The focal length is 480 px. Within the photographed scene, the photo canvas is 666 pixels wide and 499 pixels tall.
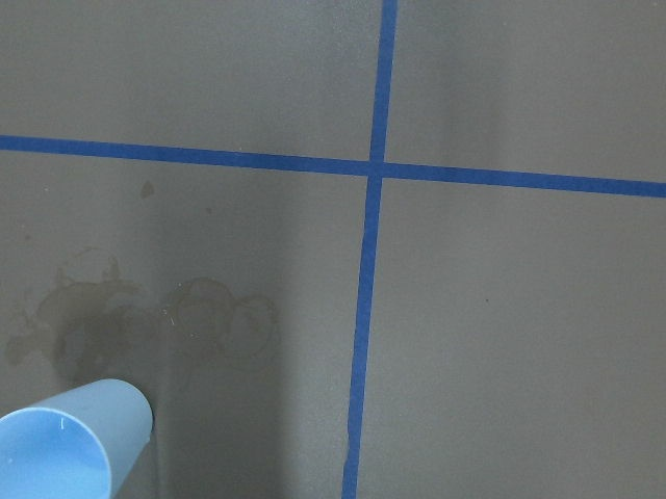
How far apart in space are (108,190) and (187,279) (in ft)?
0.267

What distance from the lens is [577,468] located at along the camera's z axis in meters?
0.331

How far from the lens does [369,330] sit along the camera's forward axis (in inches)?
12.99

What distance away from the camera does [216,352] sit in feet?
1.094

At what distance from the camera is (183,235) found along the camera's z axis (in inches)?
12.99

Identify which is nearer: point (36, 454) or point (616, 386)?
point (36, 454)

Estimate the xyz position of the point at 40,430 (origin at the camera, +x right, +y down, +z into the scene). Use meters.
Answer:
(-0.184, 0.115, 0.300)

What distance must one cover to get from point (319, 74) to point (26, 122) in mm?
204

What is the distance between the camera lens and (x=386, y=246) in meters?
0.327

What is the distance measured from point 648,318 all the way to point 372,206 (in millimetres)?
203

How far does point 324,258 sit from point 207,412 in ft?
0.445

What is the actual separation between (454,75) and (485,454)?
0.260 metres

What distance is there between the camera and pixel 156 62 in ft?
1.064

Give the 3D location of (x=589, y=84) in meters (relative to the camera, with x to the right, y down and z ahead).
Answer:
(0.170, -0.108, 0.318)

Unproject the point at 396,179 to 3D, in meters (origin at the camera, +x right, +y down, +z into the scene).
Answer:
(0.043, -0.046, 0.324)

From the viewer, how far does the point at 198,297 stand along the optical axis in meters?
0.332

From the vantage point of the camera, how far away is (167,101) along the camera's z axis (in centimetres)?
32.6

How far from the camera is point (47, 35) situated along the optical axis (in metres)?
0.325

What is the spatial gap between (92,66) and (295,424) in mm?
283
